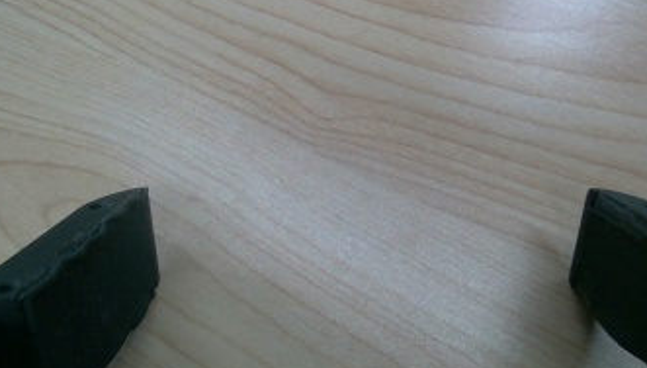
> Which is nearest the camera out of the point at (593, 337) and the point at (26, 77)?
point at (593, 337)
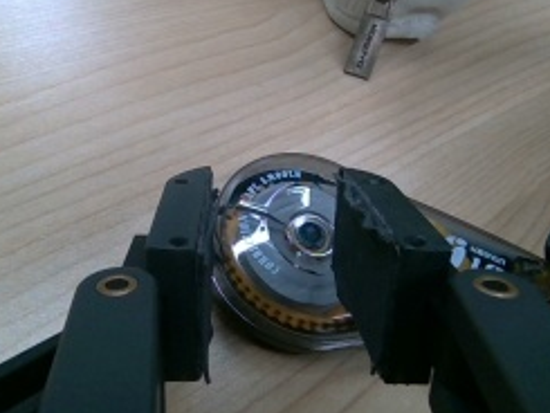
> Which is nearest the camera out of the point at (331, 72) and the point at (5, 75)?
point at (5, 75)
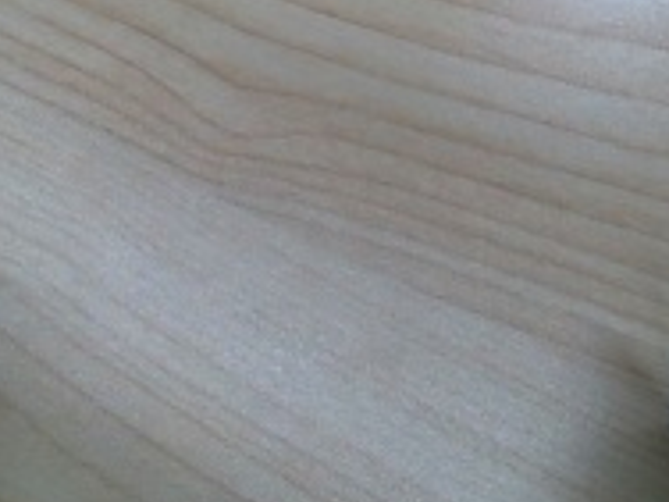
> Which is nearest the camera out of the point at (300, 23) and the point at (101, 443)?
point at (101, 443)
